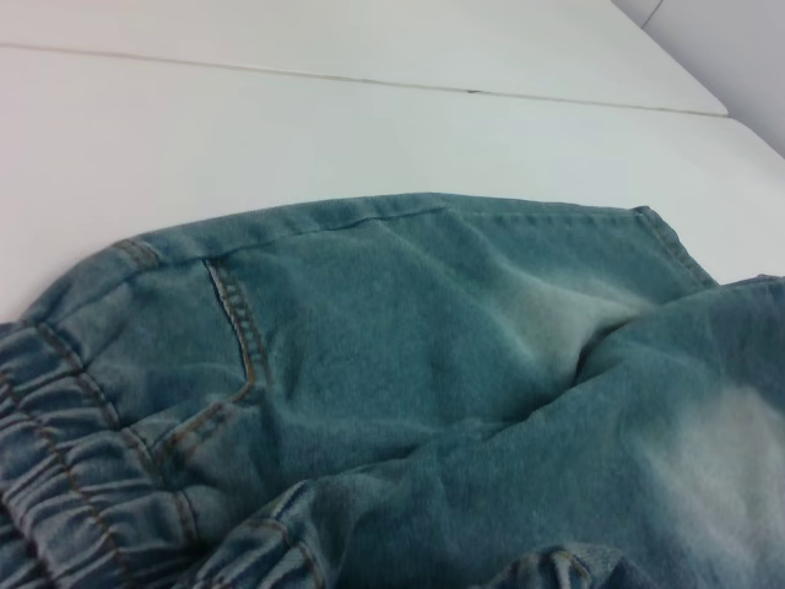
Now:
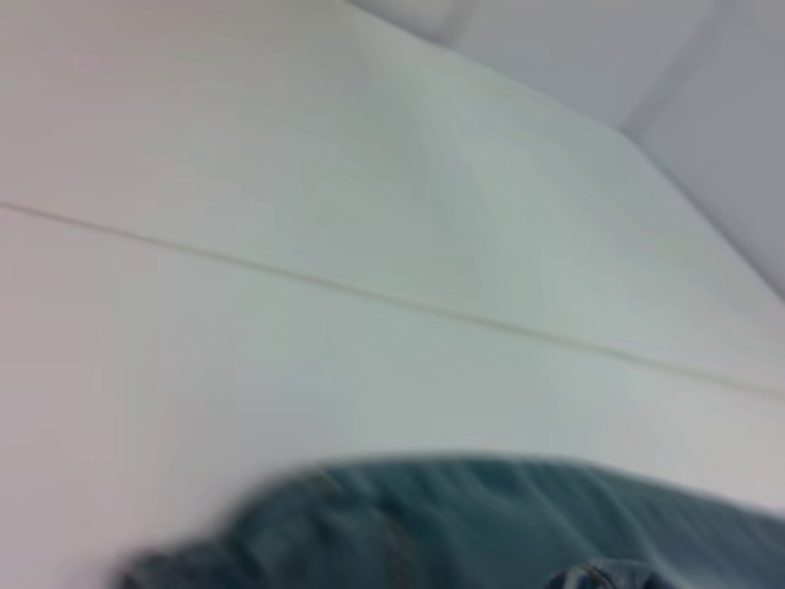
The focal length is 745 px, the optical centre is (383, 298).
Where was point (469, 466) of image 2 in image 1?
[304, 211]
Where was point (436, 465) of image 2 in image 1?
[267, 216]
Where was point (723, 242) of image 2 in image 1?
out of view
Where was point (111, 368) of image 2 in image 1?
out of view
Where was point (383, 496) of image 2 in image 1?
[211, 252]
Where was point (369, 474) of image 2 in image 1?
[195, 235]
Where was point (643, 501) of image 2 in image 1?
[488, 214]
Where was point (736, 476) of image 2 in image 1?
[579, 178]
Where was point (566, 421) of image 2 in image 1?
[405, 155]
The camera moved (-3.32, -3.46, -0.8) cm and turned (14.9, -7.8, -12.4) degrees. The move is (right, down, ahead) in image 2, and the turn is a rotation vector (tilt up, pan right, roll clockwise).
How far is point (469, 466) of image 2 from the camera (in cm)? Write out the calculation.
In image 1: (304, 211)
Lens distortion: small
Without the rotation = (304, 211) rotated by (-14.9, 7.8, 12.4) degrees = (405, 401)
Disparity in y = 401 - 466 = -65 px
Pixels from centre = 401 - 298 = 103 px
Depth = (focal length * move down - pixels from centre * move ahead) / disparity = (745 * (-3.46) - 103 * (-0.8)) / (-65) = (-2577.7 - (-82.4)) / (-65) = -2495.3 / (-65) = 38.4 cm
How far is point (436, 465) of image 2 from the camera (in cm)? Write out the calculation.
In image 1: (267, 216)
Lens distortion: small
Without the rotation = (267, 216) rotated by (-14.9, 7.8, 12.4) degrees = (368, 398)
Disparity in x = 368 - 436 = -68 px
Pixels from centre = 368 - 383 = -15 px
Depth = (focal length * move right - pixels from centre * move ahead) / disparity = (745 * (-3.32) - (-15) * (-0.8)) / (-68) = (-2473.4 - 12) / (-68) = -2485.4 / (-68) = 36.6 cm
